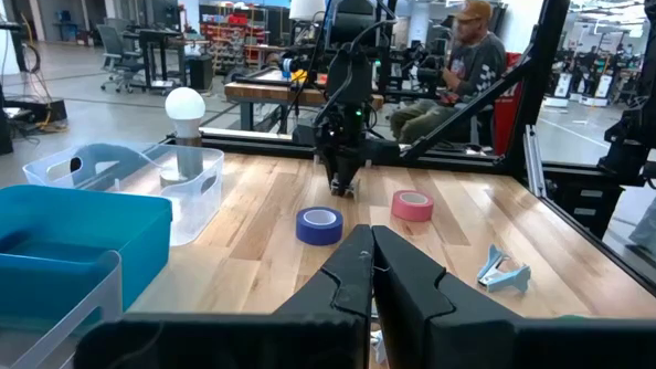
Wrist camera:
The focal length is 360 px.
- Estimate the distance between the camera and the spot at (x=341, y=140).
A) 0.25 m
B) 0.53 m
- B)
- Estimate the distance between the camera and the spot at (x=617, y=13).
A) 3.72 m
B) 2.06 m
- A)
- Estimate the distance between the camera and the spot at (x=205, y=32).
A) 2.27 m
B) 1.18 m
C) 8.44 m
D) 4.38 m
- D)
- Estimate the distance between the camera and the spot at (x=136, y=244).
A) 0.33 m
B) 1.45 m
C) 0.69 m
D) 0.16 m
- A)
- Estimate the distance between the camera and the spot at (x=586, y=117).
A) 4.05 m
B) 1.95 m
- A)
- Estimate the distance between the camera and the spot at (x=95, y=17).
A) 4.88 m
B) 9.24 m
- A)
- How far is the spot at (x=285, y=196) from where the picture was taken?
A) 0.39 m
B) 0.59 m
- B)
